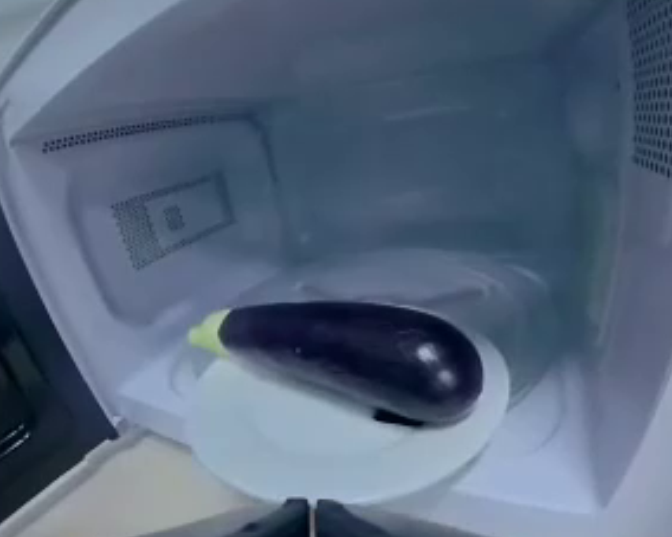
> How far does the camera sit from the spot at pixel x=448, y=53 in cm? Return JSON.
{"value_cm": 26.5}
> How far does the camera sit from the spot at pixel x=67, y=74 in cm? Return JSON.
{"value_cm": 12.0}
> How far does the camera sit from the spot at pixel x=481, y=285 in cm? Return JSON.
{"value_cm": 28.6}
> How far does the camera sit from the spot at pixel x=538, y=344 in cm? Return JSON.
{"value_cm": 20.5}
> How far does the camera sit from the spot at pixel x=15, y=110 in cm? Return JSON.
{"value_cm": 14.6}
